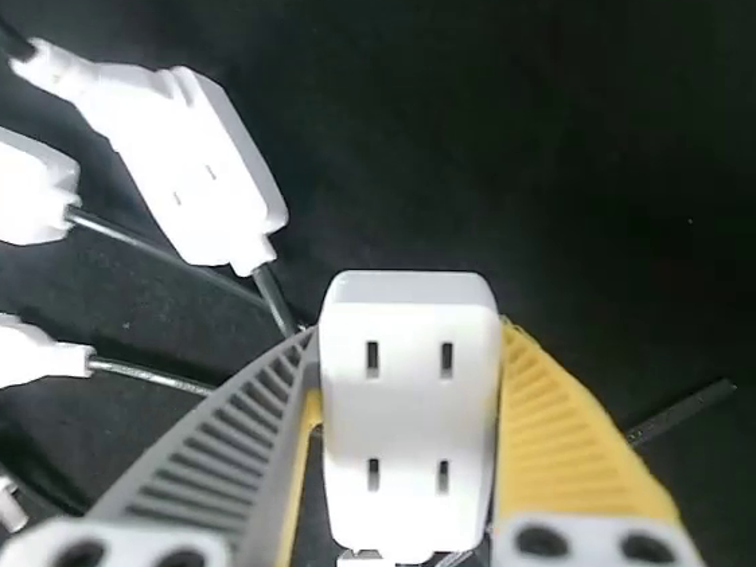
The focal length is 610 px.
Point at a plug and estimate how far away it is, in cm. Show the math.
Pixel: (201, 175)
Edge pixels: (129, 170), (221, 88)
Apparent span = √((221 − 129)² + (170 − 88)²) = 123 px
Real span ≈ 3.2 cm
Depth = focal length × real span / apparent span = 610 × 3.2 / 123 = 15.9 cm
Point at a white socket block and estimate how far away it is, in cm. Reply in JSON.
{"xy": [410, 340], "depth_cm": 10.9}
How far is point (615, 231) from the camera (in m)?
0.160
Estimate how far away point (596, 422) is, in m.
0.096
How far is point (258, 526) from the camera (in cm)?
8.0
